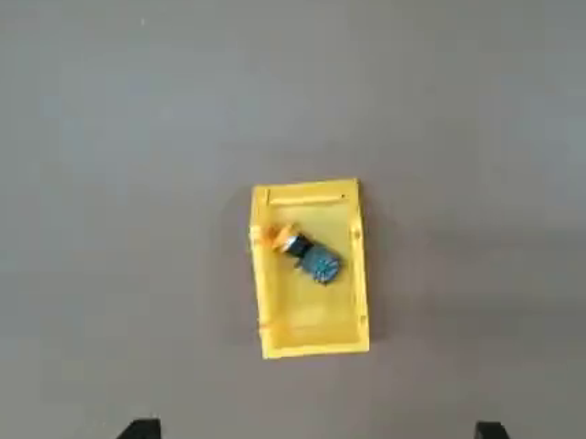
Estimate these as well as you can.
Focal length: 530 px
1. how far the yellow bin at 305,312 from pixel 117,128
Around 30 cm.
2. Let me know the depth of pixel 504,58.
Around 59 cm.
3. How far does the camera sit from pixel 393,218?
Around 61 cm.
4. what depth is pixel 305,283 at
Around 62 cm.
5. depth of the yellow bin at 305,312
Around 63 cm.
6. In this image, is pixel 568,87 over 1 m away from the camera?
No.
